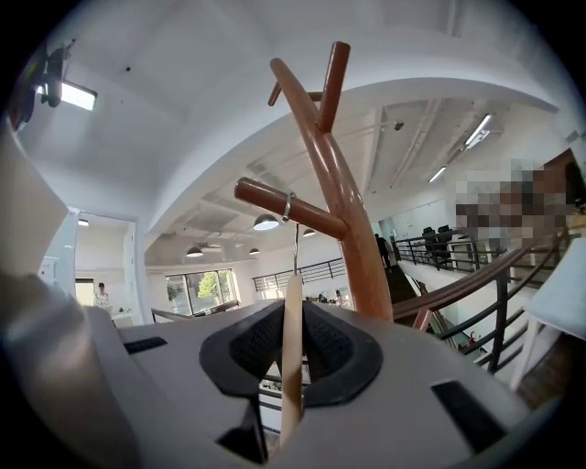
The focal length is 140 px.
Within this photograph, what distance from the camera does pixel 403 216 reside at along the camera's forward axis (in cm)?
612.7

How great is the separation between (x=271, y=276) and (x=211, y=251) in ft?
12.490

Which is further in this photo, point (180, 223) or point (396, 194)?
point (396, 194)

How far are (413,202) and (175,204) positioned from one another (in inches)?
343.86

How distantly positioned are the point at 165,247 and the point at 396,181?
10.436 metres

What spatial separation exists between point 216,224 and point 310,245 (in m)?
4.722

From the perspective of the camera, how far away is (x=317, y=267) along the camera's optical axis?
7.214 m

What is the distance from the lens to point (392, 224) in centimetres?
635.1

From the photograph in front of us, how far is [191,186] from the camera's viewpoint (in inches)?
48.46

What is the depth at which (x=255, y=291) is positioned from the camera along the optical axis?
27.355ft

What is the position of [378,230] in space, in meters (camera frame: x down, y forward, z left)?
(-0.195, 6.616, -4.405)

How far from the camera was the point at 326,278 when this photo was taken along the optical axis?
706.7 cm

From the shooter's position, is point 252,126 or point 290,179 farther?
point 290,179

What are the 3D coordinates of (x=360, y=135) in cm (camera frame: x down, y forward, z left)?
(-265.4, 304.7, -176.3)

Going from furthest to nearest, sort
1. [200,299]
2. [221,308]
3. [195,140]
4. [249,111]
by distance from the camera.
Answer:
1. [221,308]
2. [200,299]
3. [195,140]
4. [249,111]

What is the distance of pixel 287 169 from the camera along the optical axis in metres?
3.956

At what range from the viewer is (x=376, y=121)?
243.7 cm

